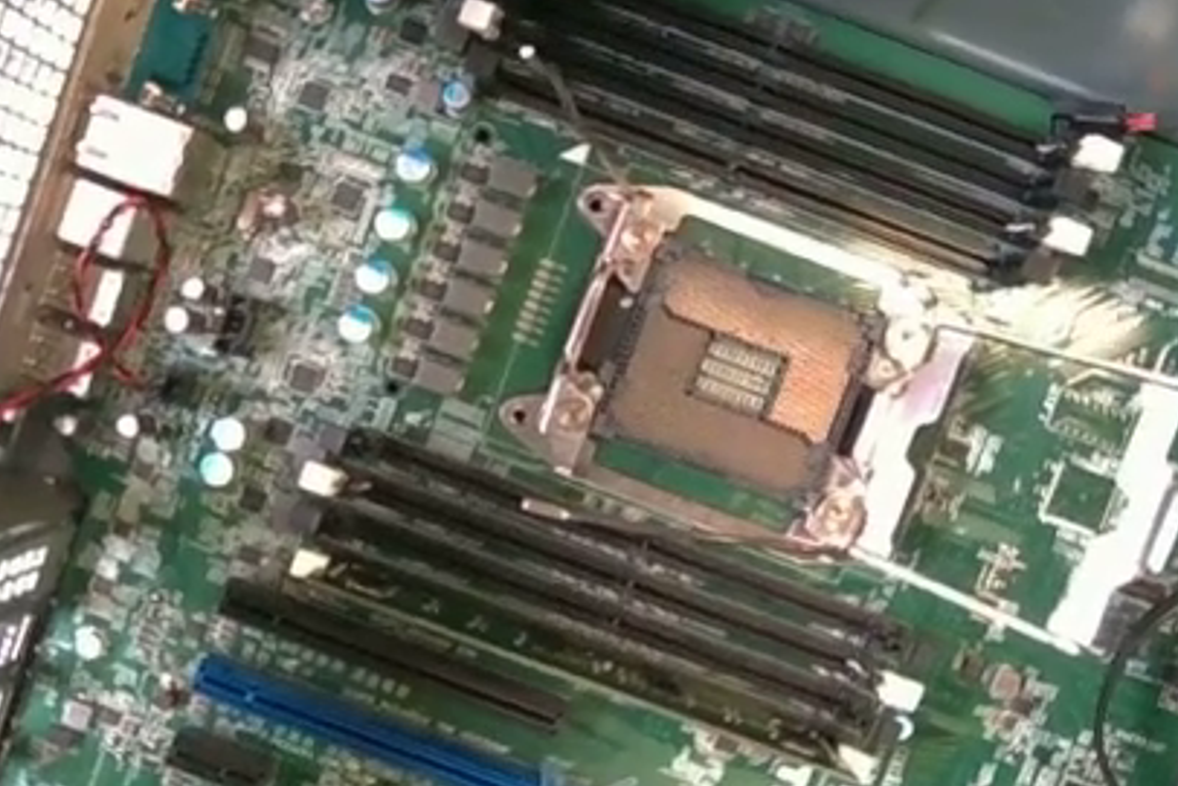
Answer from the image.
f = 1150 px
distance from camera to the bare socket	284 millimetres
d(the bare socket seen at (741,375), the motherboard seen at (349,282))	100 millimetres
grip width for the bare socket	56 millimetres
